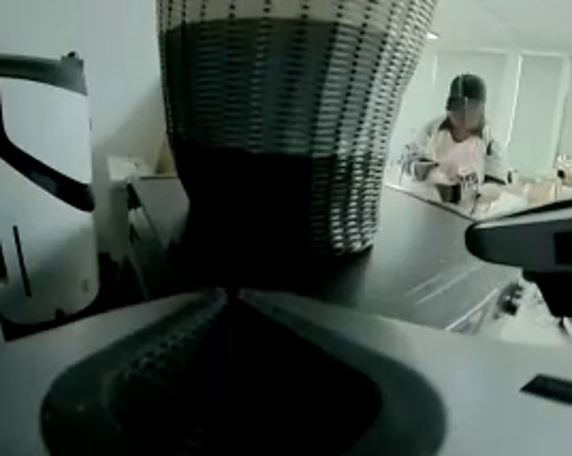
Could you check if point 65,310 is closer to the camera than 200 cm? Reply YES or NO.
YES
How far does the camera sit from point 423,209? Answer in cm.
68.5 cm
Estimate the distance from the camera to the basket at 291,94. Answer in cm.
33.5 cm
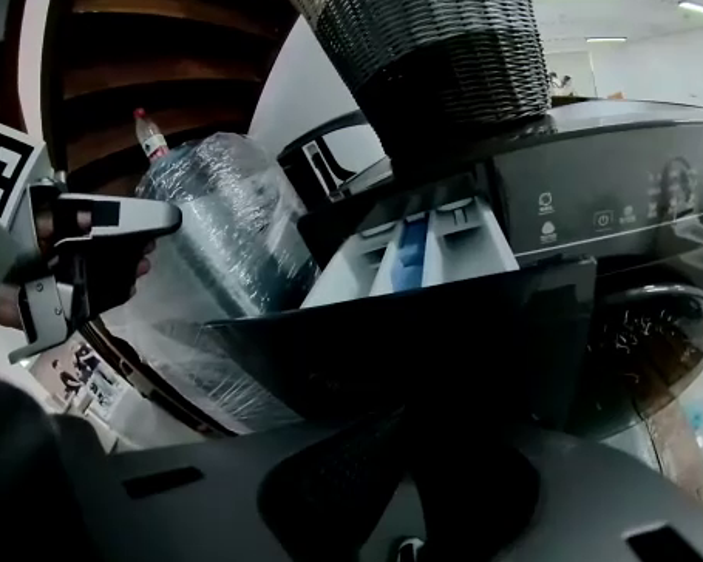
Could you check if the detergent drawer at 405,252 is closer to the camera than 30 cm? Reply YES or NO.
YES
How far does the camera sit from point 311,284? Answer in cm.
67.9 cm
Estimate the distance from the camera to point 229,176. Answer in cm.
51.2 cm
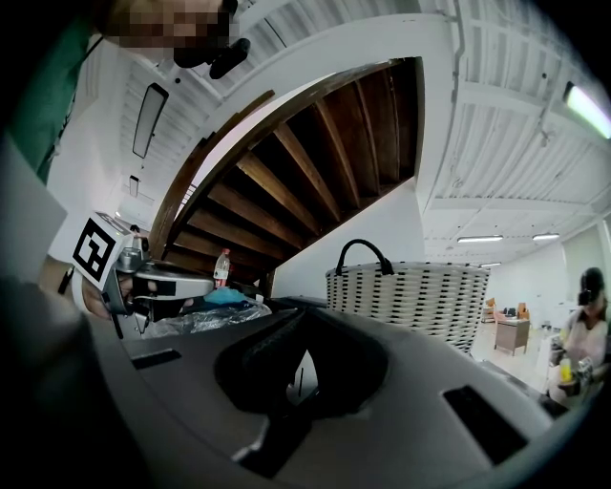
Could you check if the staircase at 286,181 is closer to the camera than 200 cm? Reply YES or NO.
YES
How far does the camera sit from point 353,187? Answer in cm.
130.5 cm
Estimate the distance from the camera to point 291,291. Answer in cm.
170.9 cm
